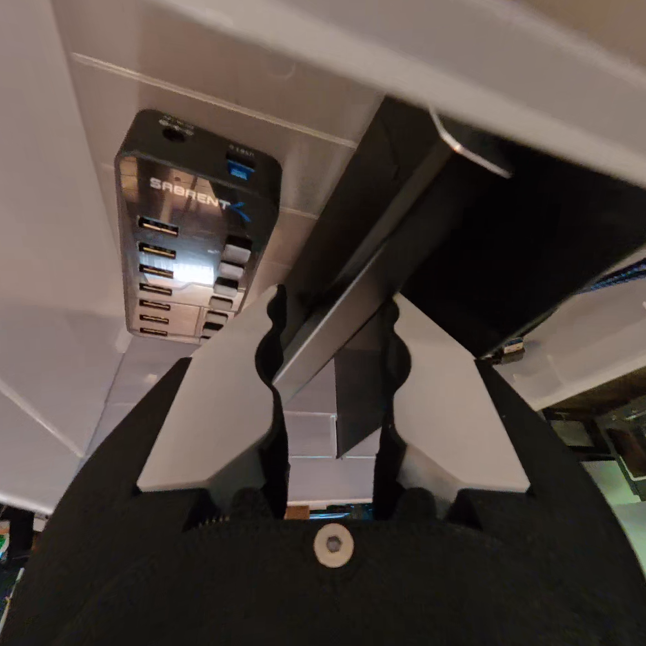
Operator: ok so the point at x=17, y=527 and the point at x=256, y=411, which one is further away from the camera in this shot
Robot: point at x=17, y=527
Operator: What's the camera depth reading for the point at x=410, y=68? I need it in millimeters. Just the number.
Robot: 40
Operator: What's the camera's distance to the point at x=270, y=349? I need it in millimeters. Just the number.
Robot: 104
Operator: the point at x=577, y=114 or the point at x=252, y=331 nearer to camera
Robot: point at x=577, y=114
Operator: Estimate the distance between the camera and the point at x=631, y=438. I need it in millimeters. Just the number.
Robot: 3153
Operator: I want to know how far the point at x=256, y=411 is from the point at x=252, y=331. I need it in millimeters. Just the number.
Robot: 33
